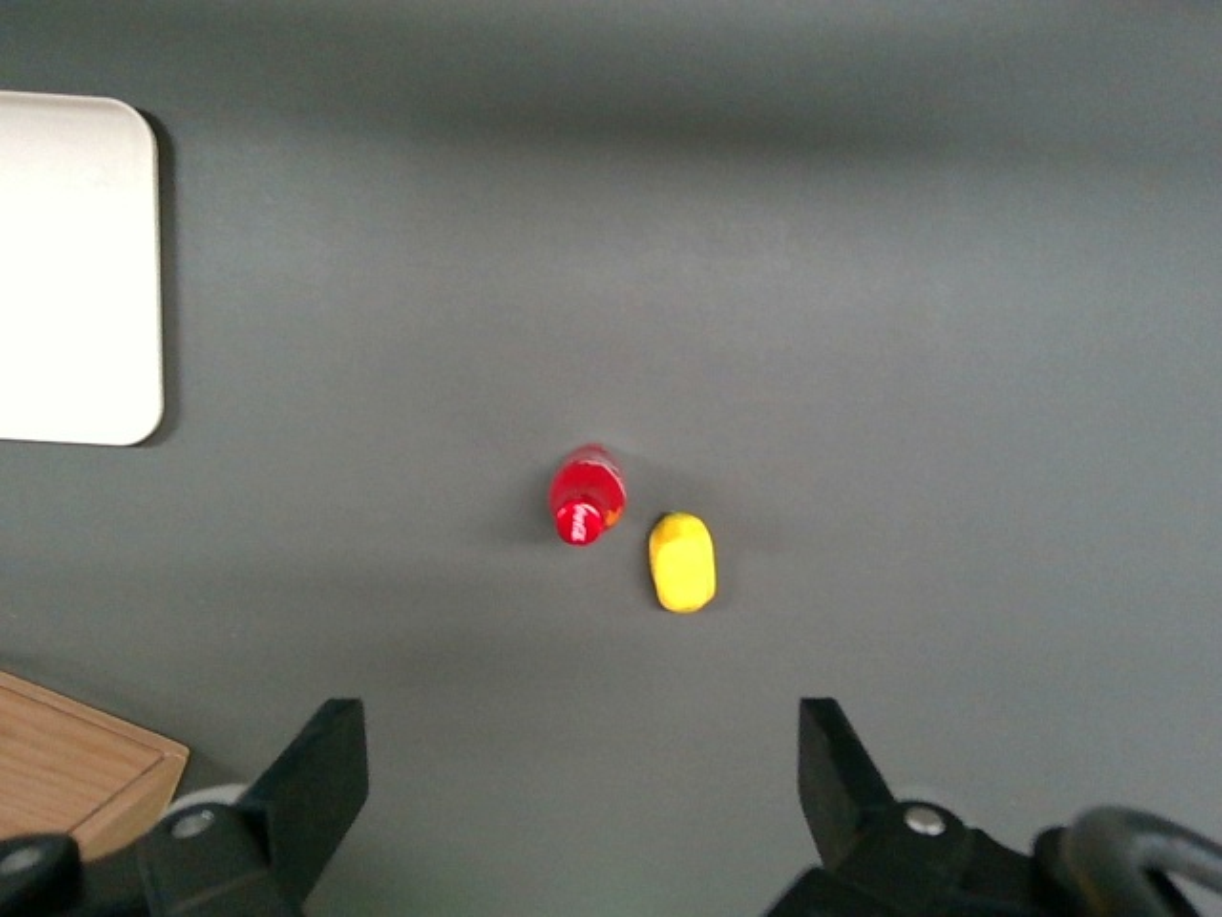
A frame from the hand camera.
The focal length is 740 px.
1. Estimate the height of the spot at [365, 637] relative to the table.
0 mm
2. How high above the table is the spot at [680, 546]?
43 mm
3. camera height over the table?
596 mm
